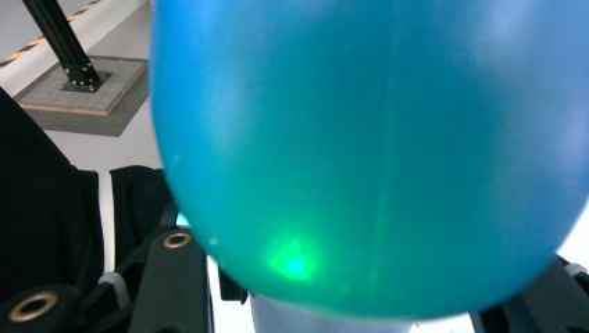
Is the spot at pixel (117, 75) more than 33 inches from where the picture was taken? Yes
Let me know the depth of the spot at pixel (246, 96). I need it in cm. 4.8 centimetres.
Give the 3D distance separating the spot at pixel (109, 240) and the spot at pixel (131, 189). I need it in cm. roughly 7.4 centimetres
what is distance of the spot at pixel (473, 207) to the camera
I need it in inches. Estimated at 1.9 inches.
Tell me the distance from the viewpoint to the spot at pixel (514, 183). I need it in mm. Depth: 48 millimetres.
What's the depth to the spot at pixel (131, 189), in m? That's 0.383 metres.
